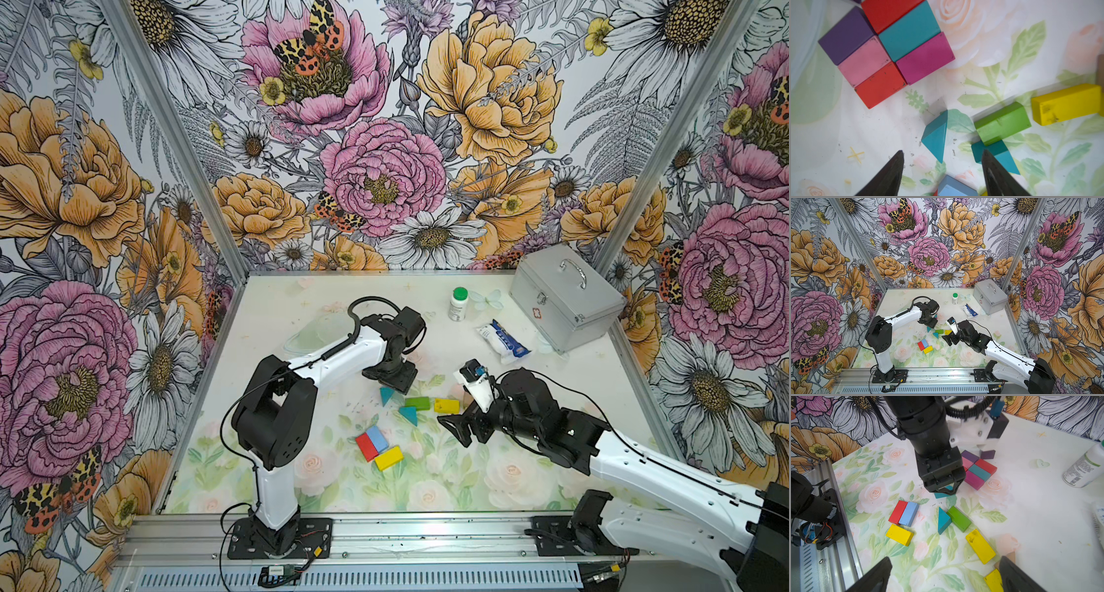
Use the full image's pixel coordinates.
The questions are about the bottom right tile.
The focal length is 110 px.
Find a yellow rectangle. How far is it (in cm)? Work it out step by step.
Position in the image: (899, 534)
Endpoints: (888, 529), (911, 540)
Size in pixels = √((911 − 888)² + (540 − 529)²) = 25 px
Actual size ≈ 6.2 cm
Distance = focal length × actual size ÷ size in pixels = 110 × 6.2 ÷ 25 = 27.3 cm
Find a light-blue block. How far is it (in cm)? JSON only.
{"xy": [908, 513], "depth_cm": 28.0}
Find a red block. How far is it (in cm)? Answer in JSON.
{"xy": [897, 512], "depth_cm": 28.5}
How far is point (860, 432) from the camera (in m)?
0.500
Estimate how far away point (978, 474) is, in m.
0.313
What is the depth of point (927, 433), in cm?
13.6
